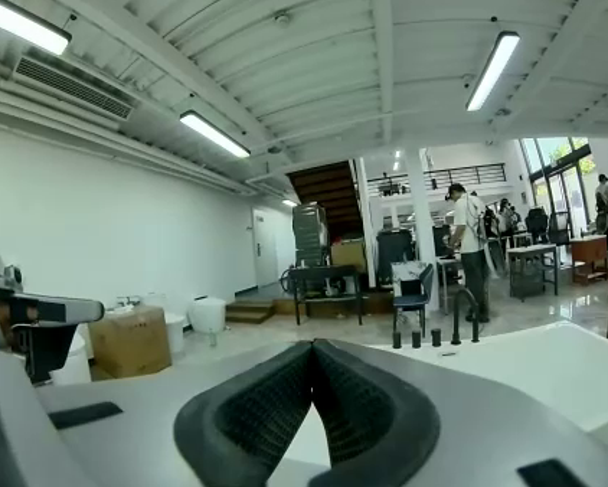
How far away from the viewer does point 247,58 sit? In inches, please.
60.1
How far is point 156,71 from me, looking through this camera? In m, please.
1.436
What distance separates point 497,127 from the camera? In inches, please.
93.7
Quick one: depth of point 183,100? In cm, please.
190.4
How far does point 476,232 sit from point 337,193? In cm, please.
265.0
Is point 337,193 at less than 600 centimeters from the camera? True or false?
true
